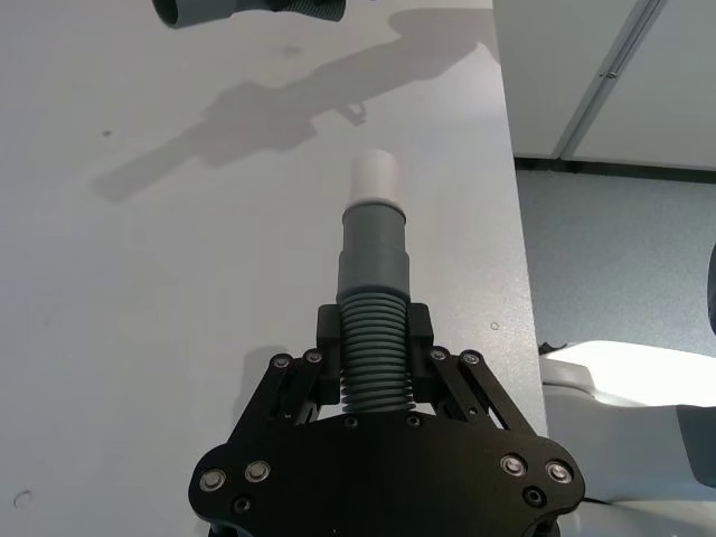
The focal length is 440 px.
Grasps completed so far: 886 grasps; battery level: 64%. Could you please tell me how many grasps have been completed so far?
So far, 886 grasps have been completed.

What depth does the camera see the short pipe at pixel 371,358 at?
152 mm

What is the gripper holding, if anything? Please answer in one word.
Hose

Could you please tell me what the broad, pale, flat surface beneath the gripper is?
It is a tabletop.

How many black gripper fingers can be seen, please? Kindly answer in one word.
Two

